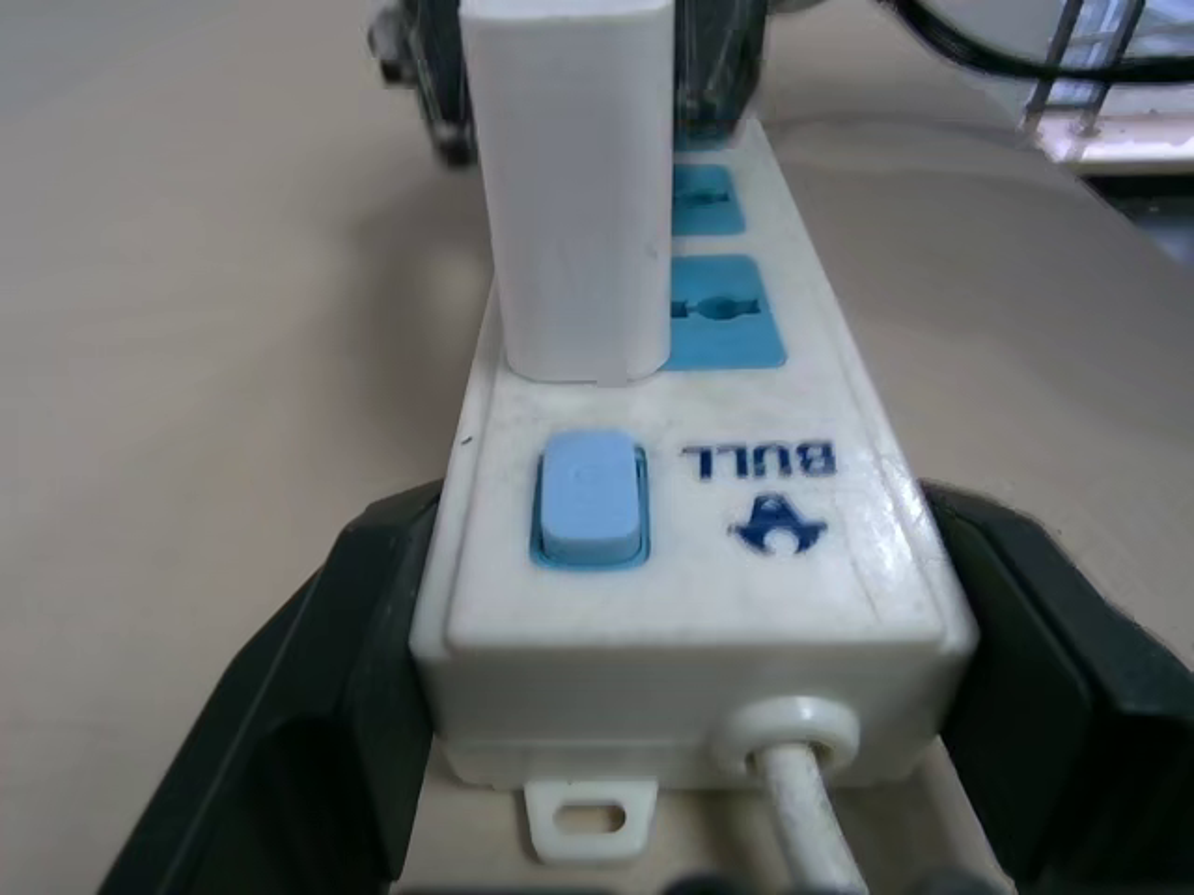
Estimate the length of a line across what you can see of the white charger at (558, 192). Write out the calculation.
Actual span ~ 2.1 cm
Endpoints: (485, 192), (672, 192)
Span in pixels = 672 - 485 = 187 px
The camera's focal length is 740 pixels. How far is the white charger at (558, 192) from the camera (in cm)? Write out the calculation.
Distance from the camera = focal length * actual span / span in pixels = 740 * 2.1 / 187 = 8.3 cm
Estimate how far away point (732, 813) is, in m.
0.090
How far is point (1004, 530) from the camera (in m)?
0.076
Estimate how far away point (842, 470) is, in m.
0.085
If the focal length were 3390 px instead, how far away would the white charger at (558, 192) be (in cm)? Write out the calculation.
Distance from the camera = focal length * actual span / span in pixels = 3390 * 2.1 / 187 = 38.1 cm
